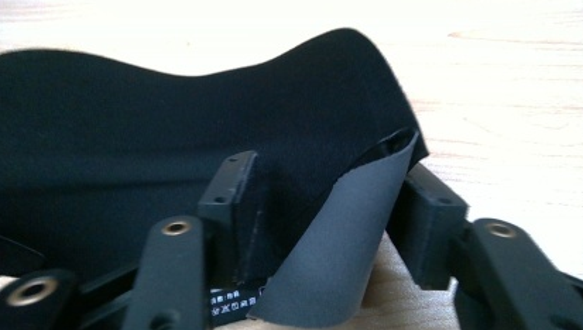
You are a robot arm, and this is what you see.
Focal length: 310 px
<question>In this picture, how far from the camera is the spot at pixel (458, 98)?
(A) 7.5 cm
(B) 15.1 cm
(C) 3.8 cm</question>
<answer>B</answer>
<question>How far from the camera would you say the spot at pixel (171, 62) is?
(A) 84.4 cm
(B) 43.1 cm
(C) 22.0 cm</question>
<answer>C</answer>
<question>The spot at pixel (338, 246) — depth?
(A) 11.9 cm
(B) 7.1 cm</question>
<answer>B</answer>
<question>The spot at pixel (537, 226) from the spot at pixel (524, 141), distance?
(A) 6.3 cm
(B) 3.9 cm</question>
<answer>B</answer>
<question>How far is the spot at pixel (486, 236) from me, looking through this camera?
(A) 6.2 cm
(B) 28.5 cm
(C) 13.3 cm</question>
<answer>A</answer>
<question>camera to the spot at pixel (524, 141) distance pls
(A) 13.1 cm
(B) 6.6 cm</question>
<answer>A</answer>
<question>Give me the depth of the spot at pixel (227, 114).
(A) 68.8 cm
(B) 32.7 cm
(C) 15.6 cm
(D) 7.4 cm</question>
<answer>C</answer>
